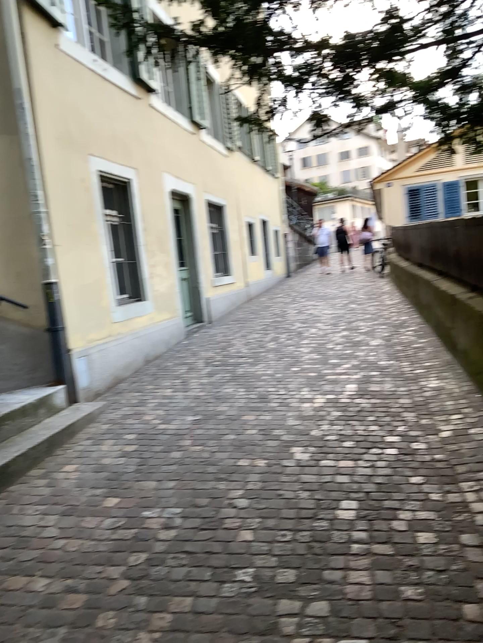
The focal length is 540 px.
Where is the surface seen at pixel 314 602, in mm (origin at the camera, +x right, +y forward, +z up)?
(285, 2125, -1121)

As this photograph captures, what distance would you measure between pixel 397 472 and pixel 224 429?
1371 mm

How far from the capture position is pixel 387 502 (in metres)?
2.83

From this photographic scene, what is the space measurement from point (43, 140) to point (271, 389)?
301cm

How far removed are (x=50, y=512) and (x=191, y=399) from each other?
194cm

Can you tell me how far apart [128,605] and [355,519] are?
1.15 meters

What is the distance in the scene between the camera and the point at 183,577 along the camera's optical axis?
2342mm

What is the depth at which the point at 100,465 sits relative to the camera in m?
3.56

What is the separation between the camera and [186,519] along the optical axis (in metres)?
2.81

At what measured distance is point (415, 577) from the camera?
2.23 m

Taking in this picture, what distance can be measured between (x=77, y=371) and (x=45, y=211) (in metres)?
1.44

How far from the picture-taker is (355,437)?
370 cm

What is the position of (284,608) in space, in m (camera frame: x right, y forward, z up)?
(0.16, 2.11, -1.13)

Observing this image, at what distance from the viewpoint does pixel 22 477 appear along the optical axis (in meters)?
3.44

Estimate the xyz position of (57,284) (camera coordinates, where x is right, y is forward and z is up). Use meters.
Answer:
(-1.62, 4.71, 0.31)

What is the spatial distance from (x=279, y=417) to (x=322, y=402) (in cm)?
46

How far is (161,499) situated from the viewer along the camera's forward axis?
9.98 ft

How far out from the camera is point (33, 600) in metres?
2.27
